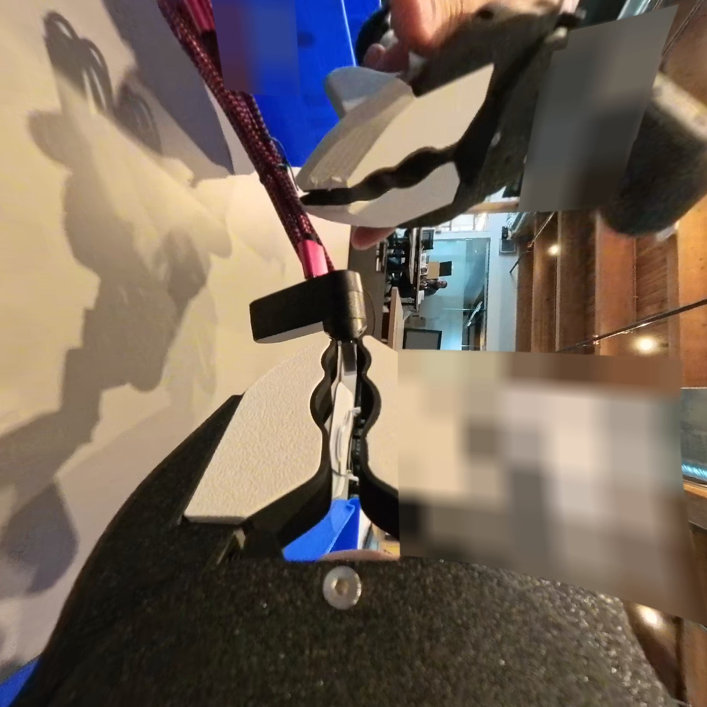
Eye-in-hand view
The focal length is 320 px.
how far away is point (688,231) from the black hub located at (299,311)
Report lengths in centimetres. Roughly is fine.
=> 416 cm
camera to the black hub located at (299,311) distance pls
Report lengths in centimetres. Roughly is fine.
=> 14 cm
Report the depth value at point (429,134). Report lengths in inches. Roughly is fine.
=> 6 in
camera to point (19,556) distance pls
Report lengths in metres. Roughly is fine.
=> 0.13 m
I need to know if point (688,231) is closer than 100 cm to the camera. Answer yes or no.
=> no
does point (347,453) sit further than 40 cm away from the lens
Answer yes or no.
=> yes
